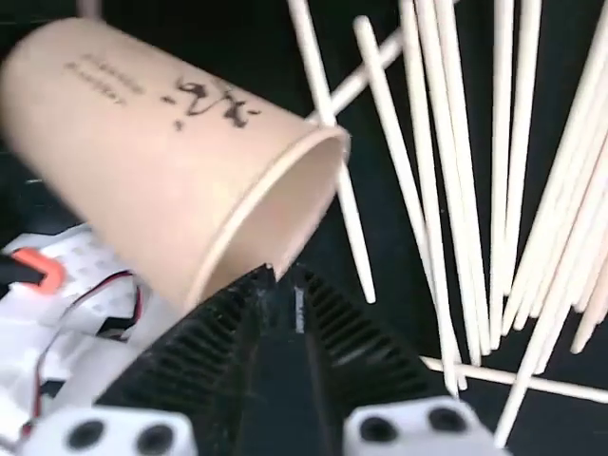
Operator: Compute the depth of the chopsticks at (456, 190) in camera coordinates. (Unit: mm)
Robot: Roughly 179 millimeters.
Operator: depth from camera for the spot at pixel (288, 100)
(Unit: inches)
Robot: Roughly 6.6 inches.
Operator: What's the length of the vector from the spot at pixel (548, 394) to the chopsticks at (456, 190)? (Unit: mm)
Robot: Roughly 148 millimeters.
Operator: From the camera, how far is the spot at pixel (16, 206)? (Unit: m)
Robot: Roughly 0.183 meters.
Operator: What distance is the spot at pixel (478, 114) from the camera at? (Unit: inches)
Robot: Roughly 6.6 inches.
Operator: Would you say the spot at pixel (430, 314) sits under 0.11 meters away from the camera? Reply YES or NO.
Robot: NO.
